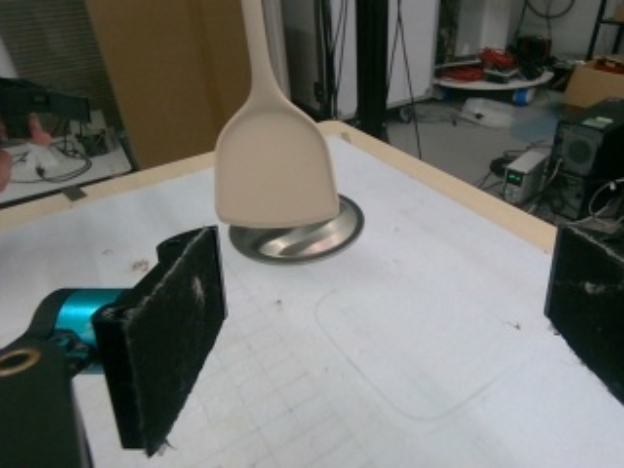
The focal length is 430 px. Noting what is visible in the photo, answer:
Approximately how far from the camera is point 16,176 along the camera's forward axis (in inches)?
78.53

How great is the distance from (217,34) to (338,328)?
1742 mm

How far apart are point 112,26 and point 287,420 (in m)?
1.782

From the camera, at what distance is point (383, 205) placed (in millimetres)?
493

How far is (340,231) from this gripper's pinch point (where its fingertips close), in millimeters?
341

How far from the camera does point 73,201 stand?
60.0cm

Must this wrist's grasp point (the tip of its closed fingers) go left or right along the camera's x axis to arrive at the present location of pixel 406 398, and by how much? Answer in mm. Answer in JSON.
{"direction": "right", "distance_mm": 48}

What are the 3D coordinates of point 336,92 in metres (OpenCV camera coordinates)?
(0.084, -0.475, 1.420)

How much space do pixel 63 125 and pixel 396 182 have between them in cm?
230.1

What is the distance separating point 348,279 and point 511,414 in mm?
173

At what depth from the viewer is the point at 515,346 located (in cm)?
30.9

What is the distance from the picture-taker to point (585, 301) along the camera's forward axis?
0.078 m

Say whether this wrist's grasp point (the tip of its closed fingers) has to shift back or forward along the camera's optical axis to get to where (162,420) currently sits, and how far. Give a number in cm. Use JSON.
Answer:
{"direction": "back", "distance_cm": 3.5}

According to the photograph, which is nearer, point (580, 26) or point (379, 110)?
point (379, 110)

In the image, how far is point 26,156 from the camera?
215.5cm

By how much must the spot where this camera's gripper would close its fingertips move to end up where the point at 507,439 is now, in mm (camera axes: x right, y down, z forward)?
(104, 120, 140)

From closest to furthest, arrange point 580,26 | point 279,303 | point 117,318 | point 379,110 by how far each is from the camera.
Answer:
point 117,318 → point 279,303 → point 379,110 → point 580,26

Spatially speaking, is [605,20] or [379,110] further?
[605,20]

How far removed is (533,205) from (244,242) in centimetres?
146.7

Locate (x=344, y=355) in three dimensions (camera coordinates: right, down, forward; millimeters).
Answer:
(25, 92, 318)

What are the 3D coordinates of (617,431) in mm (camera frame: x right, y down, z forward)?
(189, 123, 248)

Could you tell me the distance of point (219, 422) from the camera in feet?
0.927

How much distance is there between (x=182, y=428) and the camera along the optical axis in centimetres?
28.1

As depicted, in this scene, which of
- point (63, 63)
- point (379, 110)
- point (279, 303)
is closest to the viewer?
point (279, 303)

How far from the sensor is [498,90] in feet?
9.081

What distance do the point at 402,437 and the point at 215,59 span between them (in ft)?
6.054

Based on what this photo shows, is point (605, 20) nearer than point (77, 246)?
No
